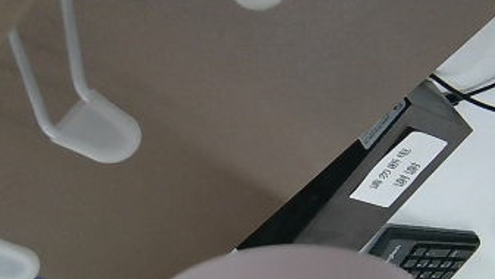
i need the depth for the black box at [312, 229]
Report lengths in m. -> 0.593 metres, roughly.
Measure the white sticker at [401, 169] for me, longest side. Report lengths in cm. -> Maybe 7.8 centimetres.
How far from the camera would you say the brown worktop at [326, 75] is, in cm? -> Maybe 42.7 centimetres.
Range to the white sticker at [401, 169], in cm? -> Its depth is about 57.3 centimetres.
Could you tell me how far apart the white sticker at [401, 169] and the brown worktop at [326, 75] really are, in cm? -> Close to 17.5 centimetres.
